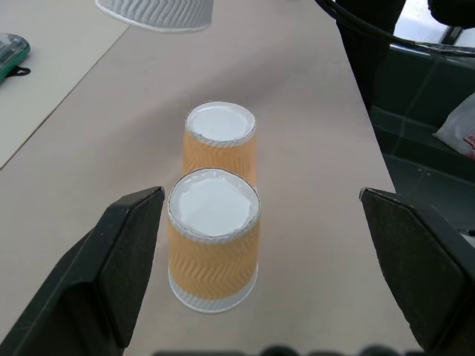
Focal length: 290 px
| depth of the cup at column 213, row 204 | 15.8 centimetres |
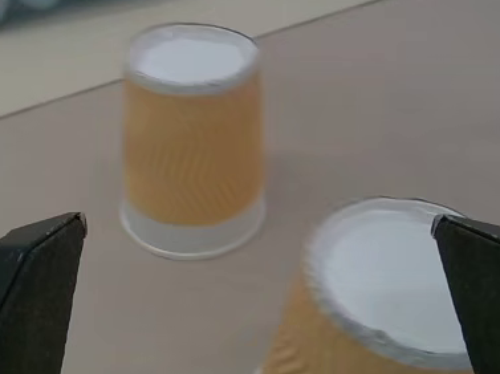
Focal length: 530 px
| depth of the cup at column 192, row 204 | 21.7 centimetres |
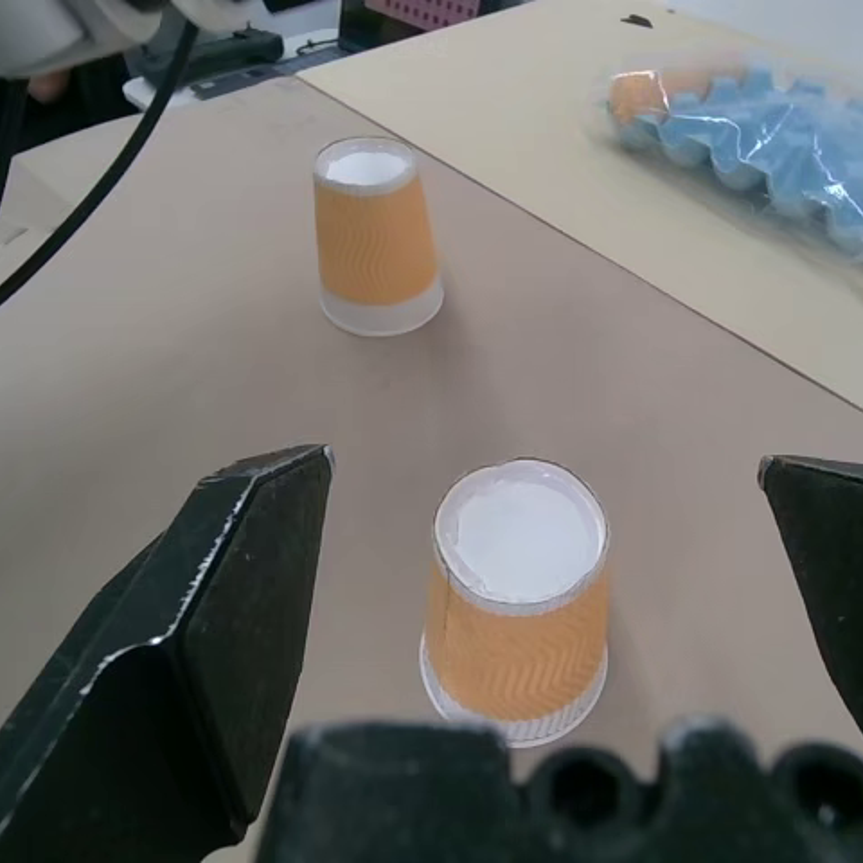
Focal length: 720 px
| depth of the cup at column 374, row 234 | 35.6 centimetres |
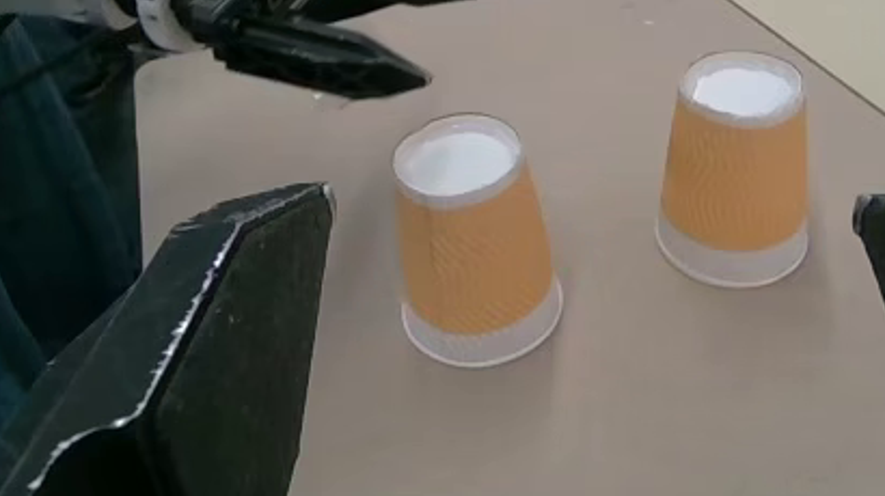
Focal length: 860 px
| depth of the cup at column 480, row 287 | 33.5 centimetres |
